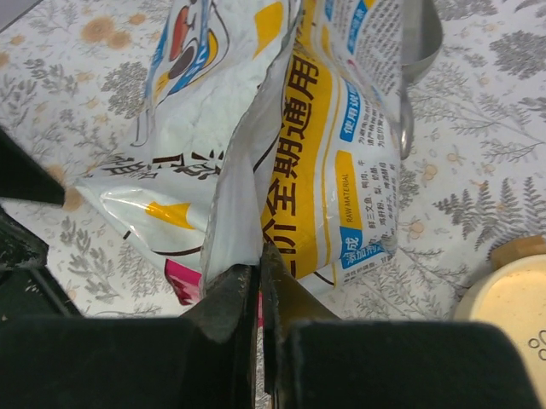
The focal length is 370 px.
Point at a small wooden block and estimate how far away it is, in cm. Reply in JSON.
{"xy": [523, 247], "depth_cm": 26.7}
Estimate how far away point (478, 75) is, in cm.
37.7
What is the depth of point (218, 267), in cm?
11.7
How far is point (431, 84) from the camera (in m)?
0.38
